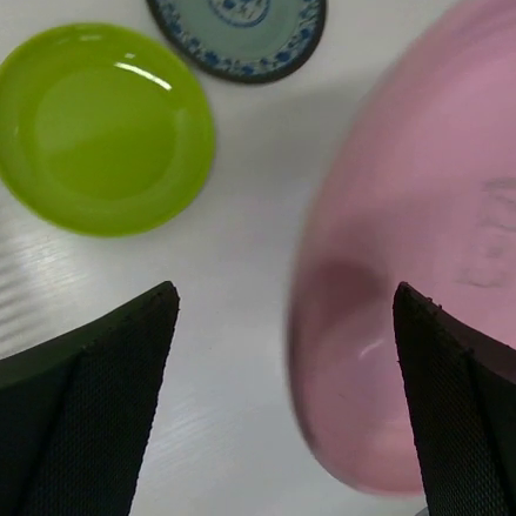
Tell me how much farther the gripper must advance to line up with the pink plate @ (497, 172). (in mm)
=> 35 mm.
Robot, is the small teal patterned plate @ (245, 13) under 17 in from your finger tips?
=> Yes.
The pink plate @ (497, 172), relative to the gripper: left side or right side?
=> Right.
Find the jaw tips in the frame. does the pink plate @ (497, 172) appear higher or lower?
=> Higher.
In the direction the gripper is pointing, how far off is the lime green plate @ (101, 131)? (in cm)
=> 19 cm.
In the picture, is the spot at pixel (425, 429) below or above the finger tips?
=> Below.
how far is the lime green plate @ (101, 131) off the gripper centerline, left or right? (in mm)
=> Left 141 mm.
